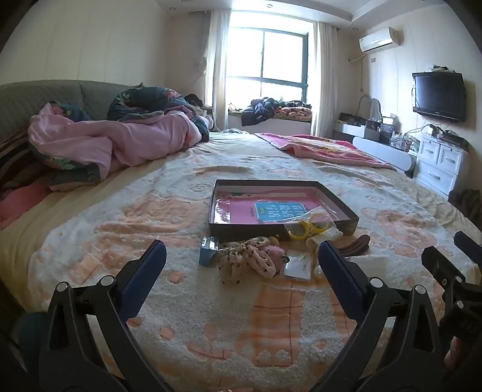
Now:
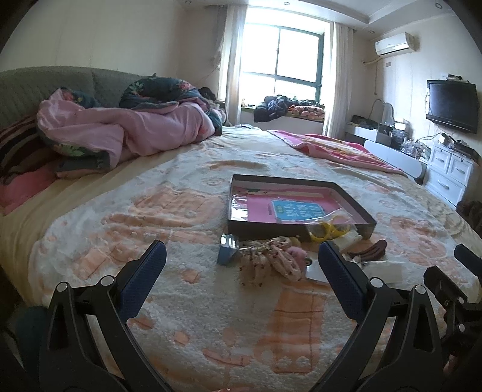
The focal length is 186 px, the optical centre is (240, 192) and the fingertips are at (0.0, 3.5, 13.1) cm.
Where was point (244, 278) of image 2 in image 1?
[223, 276]
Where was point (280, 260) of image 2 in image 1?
[256, 258]
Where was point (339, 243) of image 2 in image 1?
[318, 240]
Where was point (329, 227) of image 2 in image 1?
[308, 225]
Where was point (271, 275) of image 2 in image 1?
[248, 273]
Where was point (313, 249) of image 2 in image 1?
[292, 247]
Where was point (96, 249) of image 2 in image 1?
[90, 256]
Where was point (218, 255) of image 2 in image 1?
[200, 257]
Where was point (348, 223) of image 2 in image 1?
[327, 220]
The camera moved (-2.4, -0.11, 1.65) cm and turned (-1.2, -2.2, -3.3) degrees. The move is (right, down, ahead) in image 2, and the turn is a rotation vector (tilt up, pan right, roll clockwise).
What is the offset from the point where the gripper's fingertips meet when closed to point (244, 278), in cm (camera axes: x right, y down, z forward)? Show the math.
Same point in image 1: (223, 276)
Lens distortion: too large to triangulate
Depth by eye ≈ 20.6 cm
Right of the camera ≈ 0.5 cm
Down from the camera ≈ 10.3 cm
From the fingertips = (right, down, depth) − fingertips = (0.5, 10.3, 20.6) − (0.0, 3.5, 13.1) = (0.5, 6.8, 7.5) cm
Between the fingers? no
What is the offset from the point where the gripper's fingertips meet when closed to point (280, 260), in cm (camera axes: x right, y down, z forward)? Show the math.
Same point in image 1: (256, 258)
Lens distortion: too large to triangulate
Depth by eye ≈ 20.1 cm
Right of the camera ≈ 4.7 cm
Down from the camera ≈ 7.8 cm
From the fingertips = (right, down, depth) − fingertips = (4.7, 7.8, 20.1) − (0.0, 3.5, 13.1) = (4.7, 4.3, 7.0) cm
Between the fingers? no
